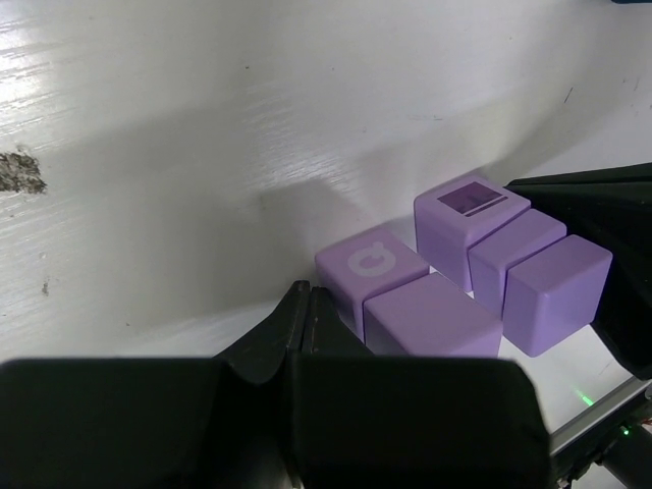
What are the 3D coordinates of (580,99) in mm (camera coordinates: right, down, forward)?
(110, -64, 171)

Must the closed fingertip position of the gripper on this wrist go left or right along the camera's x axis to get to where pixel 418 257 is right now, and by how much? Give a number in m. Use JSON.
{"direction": "right", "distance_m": 0.037}

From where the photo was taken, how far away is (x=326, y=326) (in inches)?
3.94

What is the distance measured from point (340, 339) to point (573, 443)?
0.44 m

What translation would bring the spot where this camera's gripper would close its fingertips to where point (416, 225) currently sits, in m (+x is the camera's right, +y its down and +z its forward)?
(0.042, -0.026, 0.011)

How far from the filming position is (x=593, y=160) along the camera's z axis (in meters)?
0.20

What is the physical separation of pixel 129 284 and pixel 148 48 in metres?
0.07

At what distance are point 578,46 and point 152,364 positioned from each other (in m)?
0.19

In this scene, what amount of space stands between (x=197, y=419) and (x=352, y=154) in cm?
11.2

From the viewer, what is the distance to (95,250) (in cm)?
11.1

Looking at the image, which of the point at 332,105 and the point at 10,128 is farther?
the point at 332,105

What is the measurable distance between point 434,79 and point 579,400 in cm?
37.1

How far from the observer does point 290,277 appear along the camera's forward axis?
0.482 ft

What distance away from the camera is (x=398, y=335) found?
114 mm

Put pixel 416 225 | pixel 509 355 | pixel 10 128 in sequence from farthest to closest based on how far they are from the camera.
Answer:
pixel 509 355
pixel 416 225
pixel 10 128

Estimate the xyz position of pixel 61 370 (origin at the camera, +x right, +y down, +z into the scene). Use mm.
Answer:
(-22, 10, 34)

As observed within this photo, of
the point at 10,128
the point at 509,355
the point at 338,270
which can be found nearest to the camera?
the point at 10,128

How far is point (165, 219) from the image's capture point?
116 mm

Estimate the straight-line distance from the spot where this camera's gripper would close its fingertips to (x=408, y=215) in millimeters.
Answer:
49

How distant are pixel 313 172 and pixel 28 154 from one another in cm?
7.6

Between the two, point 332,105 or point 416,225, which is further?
point 416,225

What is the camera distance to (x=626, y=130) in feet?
0.65

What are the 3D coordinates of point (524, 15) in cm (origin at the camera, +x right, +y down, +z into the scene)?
(6.9, -8.1, 13.8)

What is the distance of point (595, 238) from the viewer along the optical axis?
134mm

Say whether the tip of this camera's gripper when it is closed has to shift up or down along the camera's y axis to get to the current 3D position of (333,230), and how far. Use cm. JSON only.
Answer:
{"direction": "up", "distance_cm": 2.3}

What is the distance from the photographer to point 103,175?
4.06 inches

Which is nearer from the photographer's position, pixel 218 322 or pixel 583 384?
pixel 218 322
